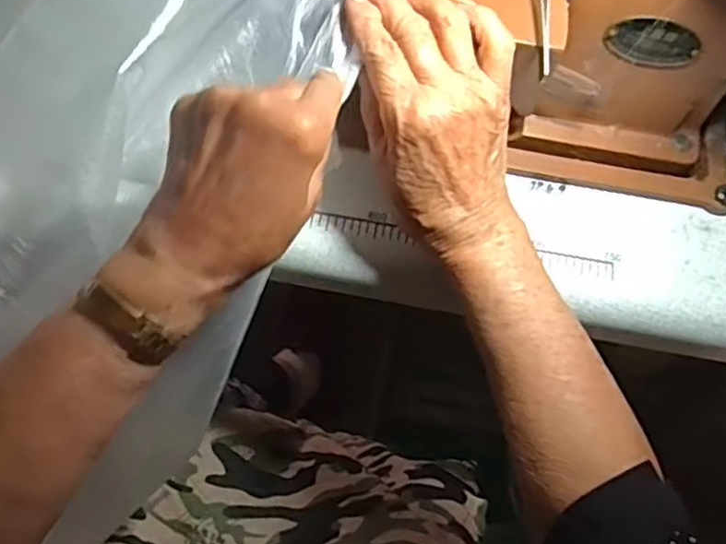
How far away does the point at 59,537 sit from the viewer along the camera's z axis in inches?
15.96

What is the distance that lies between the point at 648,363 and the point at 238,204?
1118mm

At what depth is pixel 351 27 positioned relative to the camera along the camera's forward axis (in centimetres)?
35.9

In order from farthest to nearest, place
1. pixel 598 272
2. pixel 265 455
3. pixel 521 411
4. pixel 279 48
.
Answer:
pixel 265 455 > pixel 598 272 > pixel 279 48 > pixel 521 411

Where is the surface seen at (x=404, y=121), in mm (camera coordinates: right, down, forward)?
(21, -78, 343)

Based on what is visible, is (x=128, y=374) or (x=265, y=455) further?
(x=265, y=455)

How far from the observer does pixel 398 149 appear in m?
0.350

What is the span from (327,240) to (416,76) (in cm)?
12.1

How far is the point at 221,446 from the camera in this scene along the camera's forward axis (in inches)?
26.02

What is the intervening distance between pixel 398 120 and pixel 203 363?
0.187 m

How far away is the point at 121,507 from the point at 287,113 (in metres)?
0.291

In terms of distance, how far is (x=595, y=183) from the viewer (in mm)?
450

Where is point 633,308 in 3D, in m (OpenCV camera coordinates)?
(0.170, 0.023, 0.419)

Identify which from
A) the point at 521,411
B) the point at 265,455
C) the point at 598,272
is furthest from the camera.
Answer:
the point at 265,455

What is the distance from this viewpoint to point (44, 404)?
288 millimetres

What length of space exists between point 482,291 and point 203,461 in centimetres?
39.7

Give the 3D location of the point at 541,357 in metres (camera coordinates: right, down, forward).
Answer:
(0.092, 0.044, 0.344)

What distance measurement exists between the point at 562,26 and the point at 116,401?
0.309 meters

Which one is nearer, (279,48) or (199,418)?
(279,48)

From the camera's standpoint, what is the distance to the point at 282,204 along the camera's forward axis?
29.9cm

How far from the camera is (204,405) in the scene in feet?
1.384

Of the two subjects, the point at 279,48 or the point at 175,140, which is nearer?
the point at 175,140

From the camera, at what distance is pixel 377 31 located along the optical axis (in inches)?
13.86
